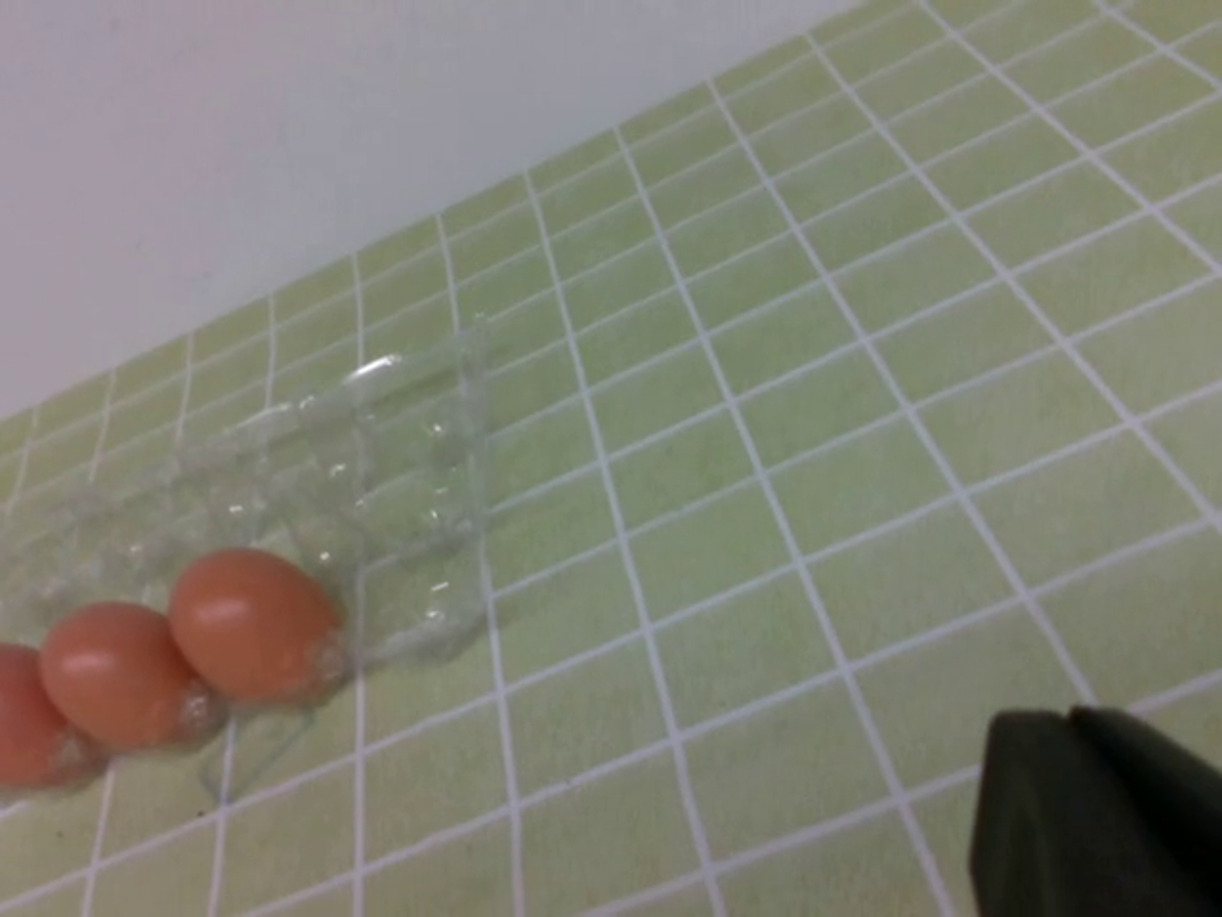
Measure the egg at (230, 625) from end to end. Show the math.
True size ≈ 4.9 cm
Endpoints: (170, 625), (340, 625)
Size in the image = 340 − 170 = 170 px
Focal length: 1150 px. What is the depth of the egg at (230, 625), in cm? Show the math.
Distance from the camera = focal length × true size / size in the image = 1150 × 4.9 / 170 = 33.1 cm
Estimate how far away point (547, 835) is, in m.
0.302
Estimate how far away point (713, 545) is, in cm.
34.6
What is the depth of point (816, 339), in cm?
39.0
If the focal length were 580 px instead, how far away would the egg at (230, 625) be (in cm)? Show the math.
Distance from the camera = focal length × true size / size in the image = 580 × 4.9 / 170 = 16.7 cm
